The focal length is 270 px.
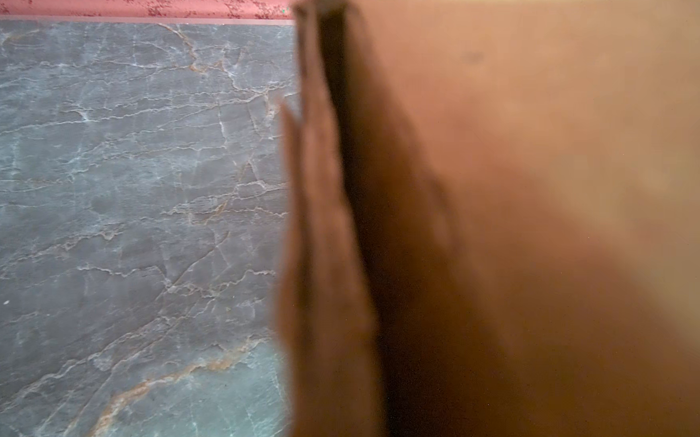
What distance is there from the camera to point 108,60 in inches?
8.70

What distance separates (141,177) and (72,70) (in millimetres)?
116

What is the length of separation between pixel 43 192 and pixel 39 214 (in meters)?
0.015

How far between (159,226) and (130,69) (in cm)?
13.5

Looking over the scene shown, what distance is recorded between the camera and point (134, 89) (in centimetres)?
21.3

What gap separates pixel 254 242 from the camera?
0.590 feet

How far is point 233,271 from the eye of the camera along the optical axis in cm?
17.4

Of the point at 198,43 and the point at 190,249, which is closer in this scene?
the point at 190,249

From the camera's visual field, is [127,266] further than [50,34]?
No

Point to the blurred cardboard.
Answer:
[513,183]

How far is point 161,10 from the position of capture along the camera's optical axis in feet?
0.843

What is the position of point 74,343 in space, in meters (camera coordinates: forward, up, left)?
(0.159, -0.067, 0.159)

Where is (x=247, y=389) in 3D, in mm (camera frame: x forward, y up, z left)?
(154, -90, 58)

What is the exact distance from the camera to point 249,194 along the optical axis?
19.0cm

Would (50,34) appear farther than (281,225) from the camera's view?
Yes

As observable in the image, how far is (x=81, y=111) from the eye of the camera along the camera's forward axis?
0.206 metres

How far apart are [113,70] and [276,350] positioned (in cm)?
24.4

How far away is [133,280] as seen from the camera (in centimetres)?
17.0
